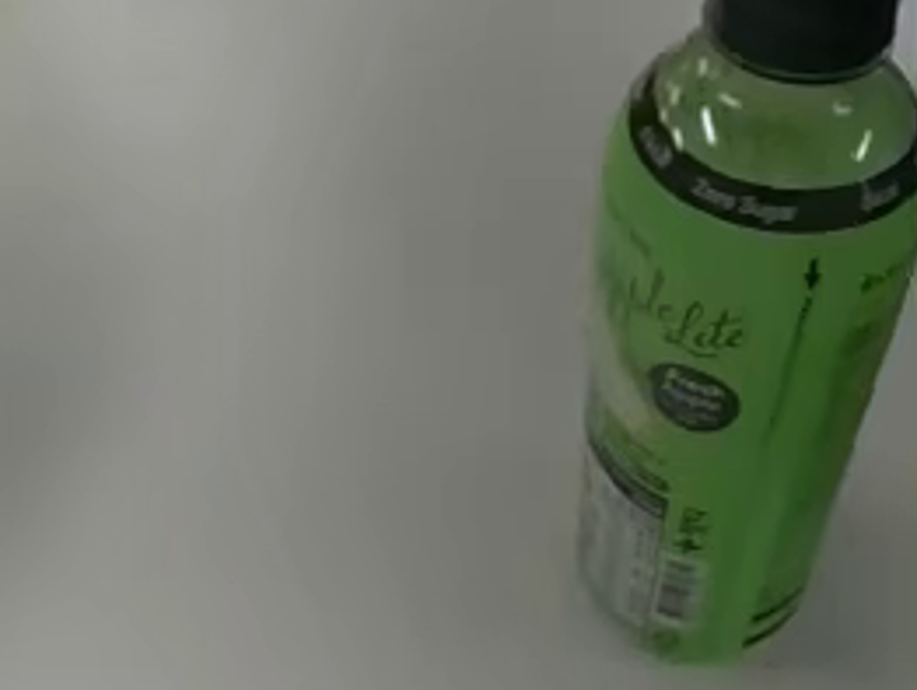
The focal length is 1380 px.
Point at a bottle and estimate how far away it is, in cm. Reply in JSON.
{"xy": [764, 215], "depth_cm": 23.7}
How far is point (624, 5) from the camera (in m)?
0.534
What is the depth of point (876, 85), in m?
0.239
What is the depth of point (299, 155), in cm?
48.0
